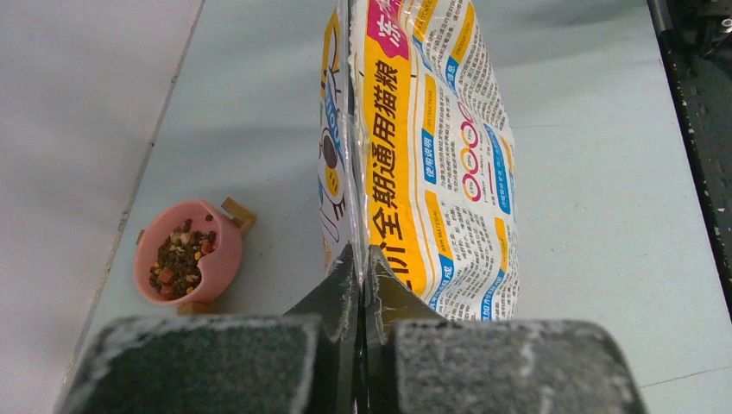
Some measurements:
the pink bowl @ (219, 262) separation from fingertips:
0.315 m
left/right shift for the thin cat-food bag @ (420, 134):
Right by 0.031 m
camera depth of the thin cat-food bag:
0.210 m
